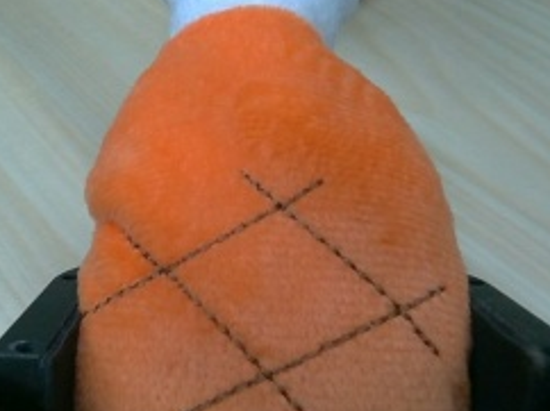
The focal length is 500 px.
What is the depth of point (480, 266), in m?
0.158
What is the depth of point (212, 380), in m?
0.068
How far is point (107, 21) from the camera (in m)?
0.210
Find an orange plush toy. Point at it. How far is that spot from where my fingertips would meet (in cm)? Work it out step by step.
Where the fingertips would meet: pixel (254, 287), depth ≈ 11.2 cm
Orange plush toy: pixel (273, 393), depth ≈ 6.6 cm
Forward = object depth - fingertip depth = 6.6 - 11.2 = -4.6 cm
Right of the fingertips ≈ -0.1 cm
Down from the fingertips ≈ 1.2 cm
Distance = sqrt(forward^2 + right^2 + down^2) = sqrt((-4.6)^2 + (-0.1)^2 + 1.2^2) = 4.8 cm
